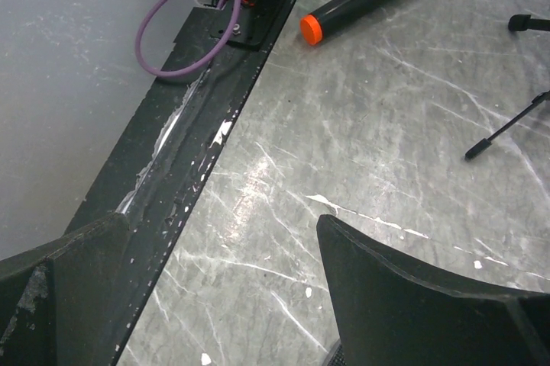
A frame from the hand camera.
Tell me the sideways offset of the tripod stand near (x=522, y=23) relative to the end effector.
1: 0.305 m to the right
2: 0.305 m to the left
1
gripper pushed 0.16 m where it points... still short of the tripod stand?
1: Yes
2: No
1
